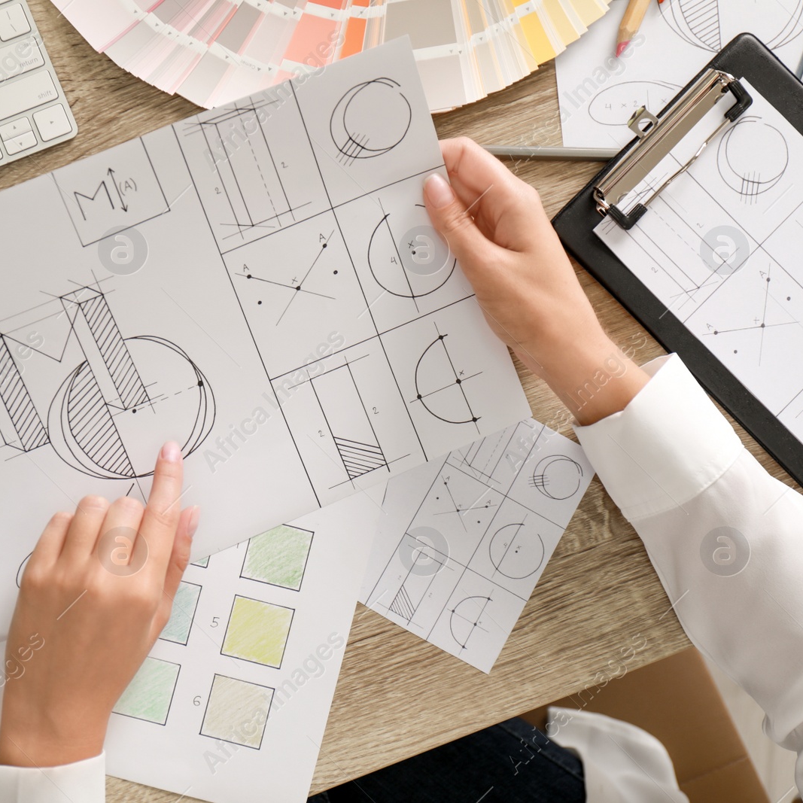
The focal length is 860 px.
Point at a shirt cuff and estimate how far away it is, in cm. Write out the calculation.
Location: (661, 443)
Endpoints: (612, 499), (704, 391)
Apparent span = √((704 - 612)² + (499 - 391)²) = 142 px
Real span ≈ 8.4 cm
Distance from the camera = focal length · real span / apparent span = 860 · 8.4 / 142 = 50.9 cm
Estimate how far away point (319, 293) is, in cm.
51.4
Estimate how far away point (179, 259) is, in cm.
50.6
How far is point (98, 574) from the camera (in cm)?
51.8
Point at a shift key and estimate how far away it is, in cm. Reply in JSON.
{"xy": [16, 96], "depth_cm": 52.0}
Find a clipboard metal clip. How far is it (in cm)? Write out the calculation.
Location: (664, 142)
Endpoints: (598, 211), (731, 74)
Apparent span = √((731 - 598)² + (211 - 74)²) = 191 px
Real span ≈ 11.5 cm
Distance from the camera = focal length · real span / apparent span = 860 · 11.5 / 191 = 51.8 cm
